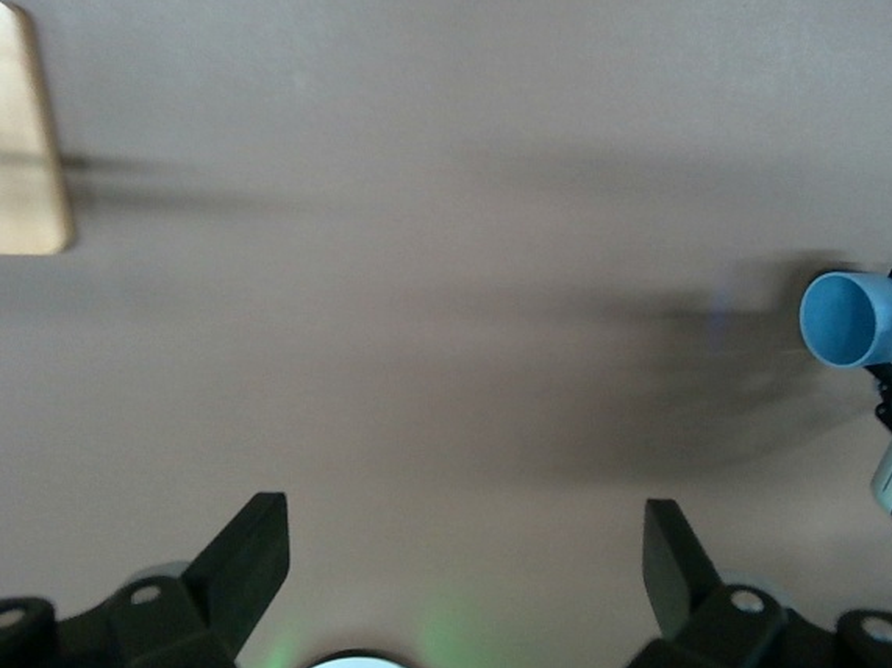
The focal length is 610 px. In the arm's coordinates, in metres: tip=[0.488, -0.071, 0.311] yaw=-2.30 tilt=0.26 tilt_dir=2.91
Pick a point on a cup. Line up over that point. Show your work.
Cup: pixel (859, 320)
Where the gripper would land: (439, 258)
Error right in the picture: about 0.332 m
Error up in the picture: about -0.057 m
Picture right, in the arm's axes = (cos(yaw), sin(yaw)) = (cos(-2.30), sin(-2.30)) = (-0.666, -0.746)
Picture up, in the arm's axes = (-sin(yaw), cos(yaw)) = (0.746, -0.666)
Move = error right * picture right + error up * picture up = 0.332 * (-0.666, -0.746) + (-0.057) * (0.746, -0.666) = (-0.264, -0.210) m
New position = tip + move = (0.488, -0.071) + (-0.264, -0.210) = (0.224, -0.281) m
Distance to move = sqrt((-0.264)^2 + (-0.210)^2) = 0.337 m
Already lined up (within 0.02 m)? 0.337 >= 0.02, so no
